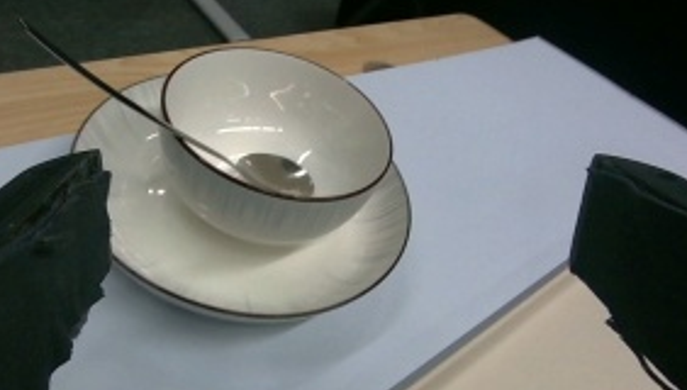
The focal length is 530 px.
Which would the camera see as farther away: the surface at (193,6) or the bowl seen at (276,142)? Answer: the surface at (193,6)
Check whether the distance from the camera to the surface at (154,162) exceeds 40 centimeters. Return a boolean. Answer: false
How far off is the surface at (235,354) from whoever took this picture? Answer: 23.7 centimeters
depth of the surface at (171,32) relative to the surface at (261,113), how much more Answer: 128.2 centimeters
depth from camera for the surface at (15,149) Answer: 27.7 centimeters
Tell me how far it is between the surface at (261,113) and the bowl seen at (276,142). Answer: 1.8 centimeters
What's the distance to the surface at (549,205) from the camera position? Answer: 40.3 centimeters
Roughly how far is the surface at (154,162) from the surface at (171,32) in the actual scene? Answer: 144.1 centimeters
